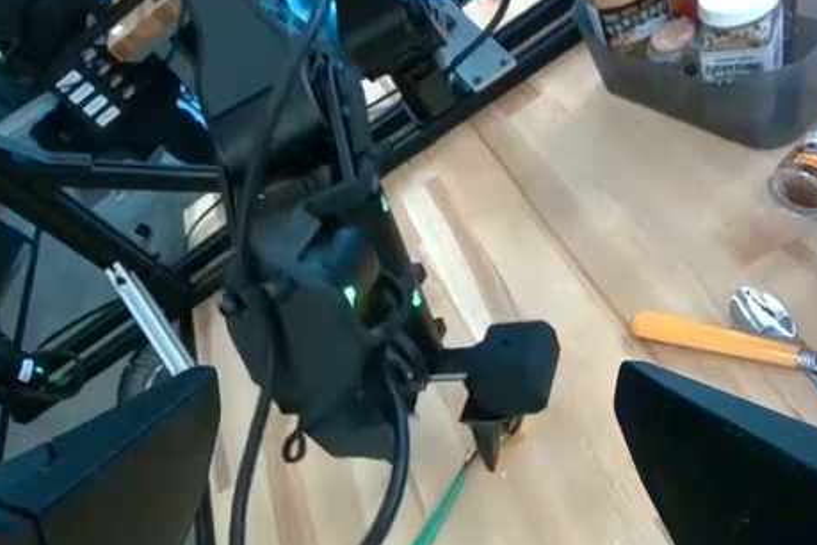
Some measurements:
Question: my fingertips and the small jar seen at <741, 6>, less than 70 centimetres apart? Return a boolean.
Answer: True

